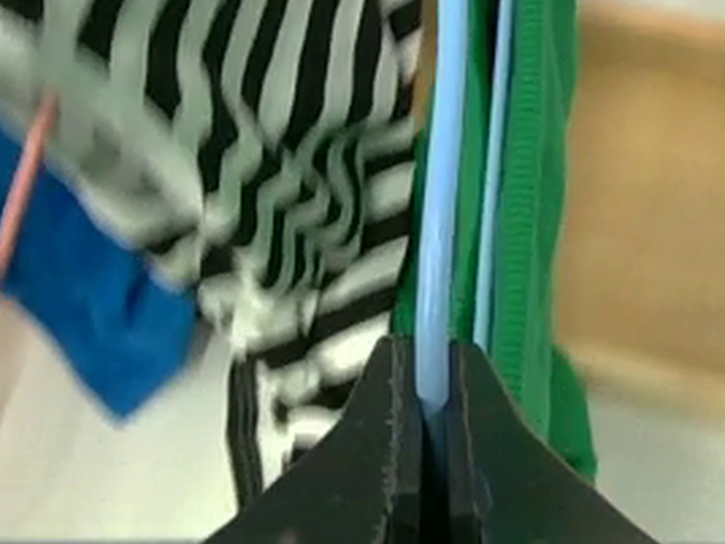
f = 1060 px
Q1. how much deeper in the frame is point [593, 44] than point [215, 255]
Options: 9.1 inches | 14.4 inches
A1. 9.1 inches

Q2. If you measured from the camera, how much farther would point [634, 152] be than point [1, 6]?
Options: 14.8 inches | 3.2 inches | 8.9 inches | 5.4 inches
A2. 14.8 inches

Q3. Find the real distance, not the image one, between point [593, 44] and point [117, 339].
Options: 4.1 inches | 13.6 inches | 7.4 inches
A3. 13.6 inches

